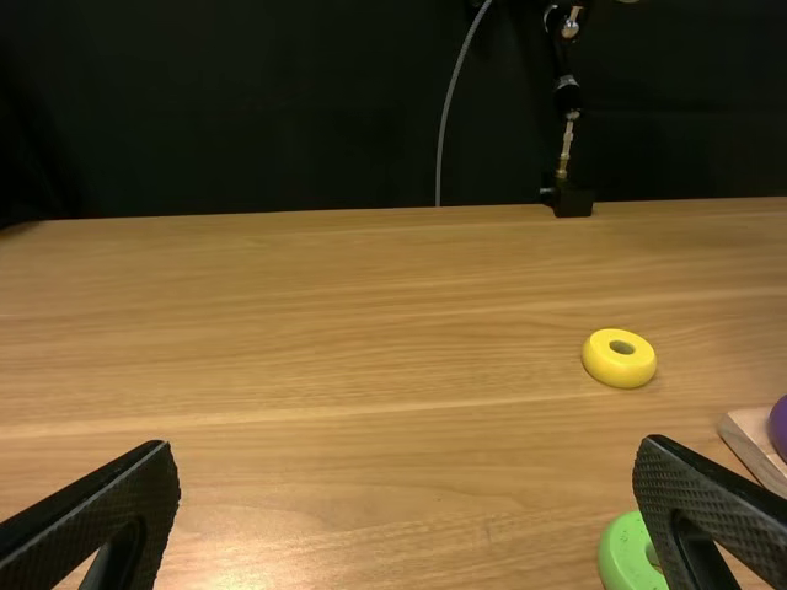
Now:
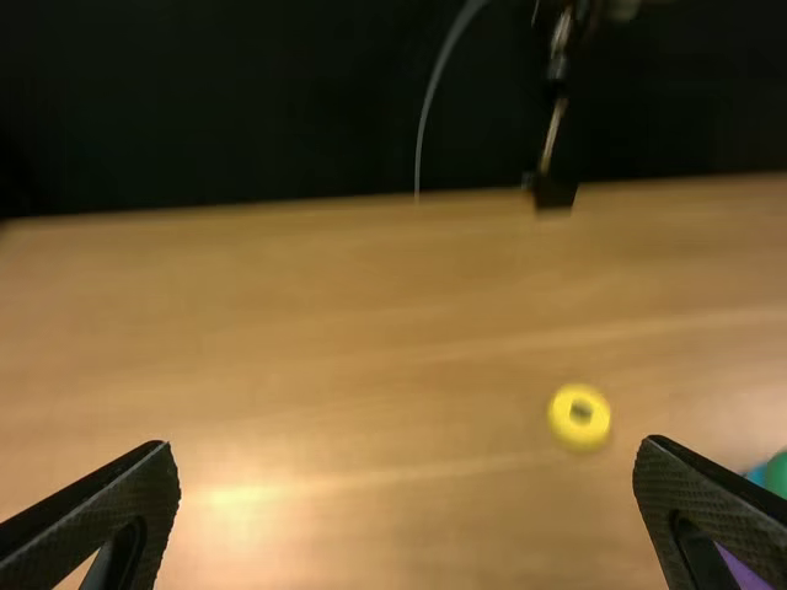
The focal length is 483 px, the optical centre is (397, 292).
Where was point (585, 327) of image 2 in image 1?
[615, 292]
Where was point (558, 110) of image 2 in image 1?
[571, 119]
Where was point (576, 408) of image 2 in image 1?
[615, 347]
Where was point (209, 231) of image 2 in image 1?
[237, 228]
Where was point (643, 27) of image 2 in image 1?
[642, 57]
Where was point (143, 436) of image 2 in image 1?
[150, 372]
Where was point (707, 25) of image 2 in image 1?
[702, 55]
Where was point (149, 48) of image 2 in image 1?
[198, 74]
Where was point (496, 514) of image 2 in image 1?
[530, 439]
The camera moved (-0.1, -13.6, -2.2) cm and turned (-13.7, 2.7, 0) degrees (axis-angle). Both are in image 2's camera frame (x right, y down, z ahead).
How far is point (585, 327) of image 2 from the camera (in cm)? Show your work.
Match in image 1: (615, 292)
Lens distortion: small
With the camera's turn undone = (615, 292) rotated by (13.7, -2.7, 0) degrees = (594, 175)
Disparity in y = 175 − 327 = -152 px
Pixels from centre = 175 − 292 = -117 px
Depth = (focal length × move down − pixels from centre × move ahead) / disparity = (483 × (-13.6) − (-117) × (-2.2)) / (-152) = (-6568.8 − 257.4) / (-152) = -6826.2 / (-152) = 44.9 cm
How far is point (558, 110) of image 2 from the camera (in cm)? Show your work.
Match in image 1: (571, 119)
Lens distortion: small
With the camera's turn undone = (571, 119) rotated by (13.7, -2.7, 0) degrees = (566, -22)
Disparity in y = -22 − 110 = -132 px
Pixels from centre = -22 − 292 = -314 px
Depth = (focal length × move down − pixels from centre × move ahead) / disparity = (483 × (-13.6) − (-314) × (-2.2)) / (-132) = (-6568.8 − 690.8) / (-132) = -7259.6 / (-132) = 55.0 cm
